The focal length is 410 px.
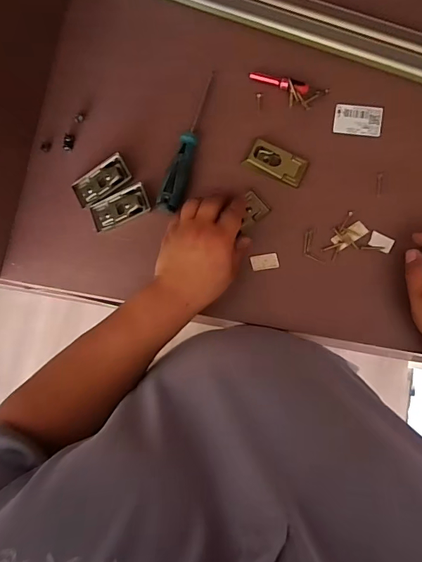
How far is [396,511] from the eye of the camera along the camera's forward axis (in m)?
0.24

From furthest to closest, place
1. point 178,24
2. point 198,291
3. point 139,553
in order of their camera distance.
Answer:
1. point 178,24
2. point 198,291
3. point 139,553

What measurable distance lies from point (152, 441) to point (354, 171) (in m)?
0.41

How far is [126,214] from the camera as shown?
1.804 feet

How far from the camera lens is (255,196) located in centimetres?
53.8

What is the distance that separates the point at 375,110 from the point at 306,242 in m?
0.20

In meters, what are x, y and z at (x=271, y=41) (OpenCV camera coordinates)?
(0.084, -0.335, 0.572)

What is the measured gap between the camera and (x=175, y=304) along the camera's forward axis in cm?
44.6

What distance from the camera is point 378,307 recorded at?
0.50 meters

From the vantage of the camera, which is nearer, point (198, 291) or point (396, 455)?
point (396, 455)

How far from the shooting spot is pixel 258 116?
1.818 feet

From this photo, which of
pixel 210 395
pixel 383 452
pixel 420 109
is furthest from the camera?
pixel 420 109

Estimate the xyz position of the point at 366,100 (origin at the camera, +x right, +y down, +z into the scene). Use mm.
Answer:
(205, -238, 539)

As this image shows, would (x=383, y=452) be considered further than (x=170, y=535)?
Yes

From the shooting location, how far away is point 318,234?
0.53m

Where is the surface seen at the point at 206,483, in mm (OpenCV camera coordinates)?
(-3, 131, 265)

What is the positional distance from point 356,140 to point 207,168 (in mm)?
199

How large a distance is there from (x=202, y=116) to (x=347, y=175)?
21.0cm

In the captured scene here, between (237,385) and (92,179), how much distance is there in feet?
1.18

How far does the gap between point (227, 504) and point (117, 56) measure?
0.61m

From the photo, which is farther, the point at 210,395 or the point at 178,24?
the point at 178,24

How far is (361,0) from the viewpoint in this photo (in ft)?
2.17

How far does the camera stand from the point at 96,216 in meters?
0.56
